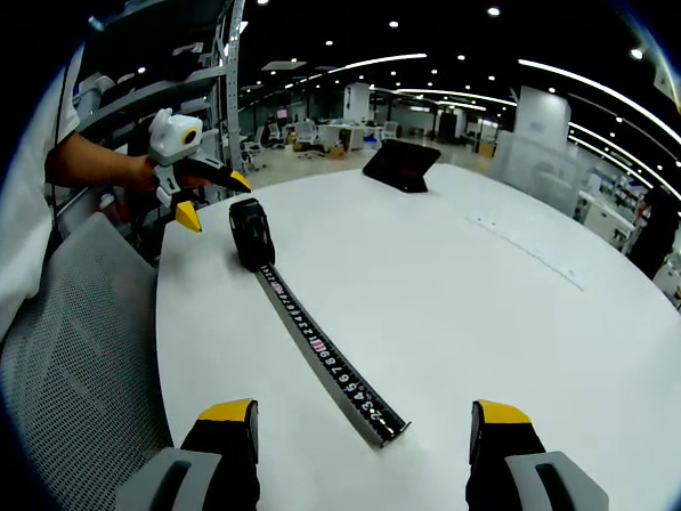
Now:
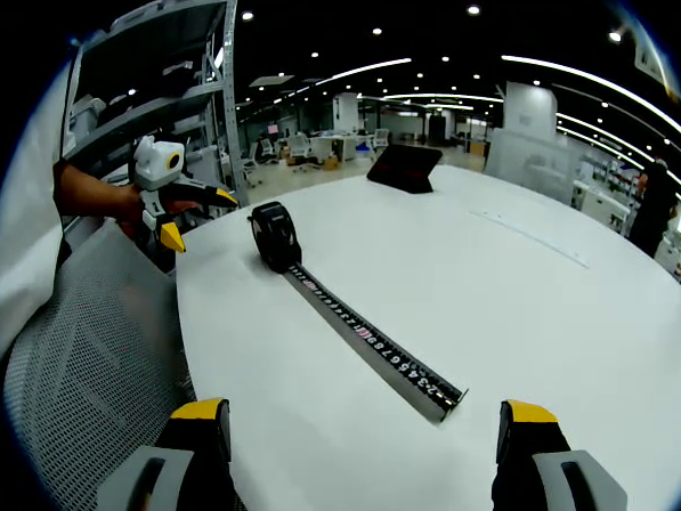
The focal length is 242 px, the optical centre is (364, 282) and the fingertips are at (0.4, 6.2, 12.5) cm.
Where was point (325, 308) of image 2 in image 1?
[286, 315]
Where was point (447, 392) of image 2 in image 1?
[390, 421]
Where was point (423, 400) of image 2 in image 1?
[365, 426]
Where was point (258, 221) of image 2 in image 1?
[233, 218]
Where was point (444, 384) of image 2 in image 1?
[388, 411]
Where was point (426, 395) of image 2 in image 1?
[367, 420]
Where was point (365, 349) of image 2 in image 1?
[317, 364]
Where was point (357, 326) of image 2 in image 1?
[313, 338]
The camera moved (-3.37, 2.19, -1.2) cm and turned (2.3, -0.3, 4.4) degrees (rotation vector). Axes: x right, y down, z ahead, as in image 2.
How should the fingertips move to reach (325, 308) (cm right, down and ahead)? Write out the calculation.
Same point in image 1: (286, 315)
Lens distortion: too large to triangulate
Depth by eye ≈ 24.4 cm
Right of the camera = (x - centre x) · depth / focal length = (325 - 364) · 24.4 / 242 = -3.9 cm
Down from the camera = (y - centre y) · depth / focal length = (308 - 282) · 24.4 / 242 = 2.6 cm
Offset = (right, down, depth) - fingertips = (-3.9, 2.6, 24.4) - (0.4, 6.2, 12.5) = (-4.3, -3.6, 11.9) cm
Between the fingers? no
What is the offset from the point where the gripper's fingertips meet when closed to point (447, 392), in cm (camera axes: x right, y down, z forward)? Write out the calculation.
Same point in image 1: (390, 421)
Lens distortion: too large to triangulate
Depth by eye ≈ 15.9 cm
Right of the camera ≈ 6.1 cm
Down from the camera ≈ 8.2 cm
Offset = (right, down, depth) - fingertips = (6.1, 8.2, 15.9) - (0.4, 6.2, 12.5) = (5.7, 2.0, 3.4) cm
Between the fingers? no
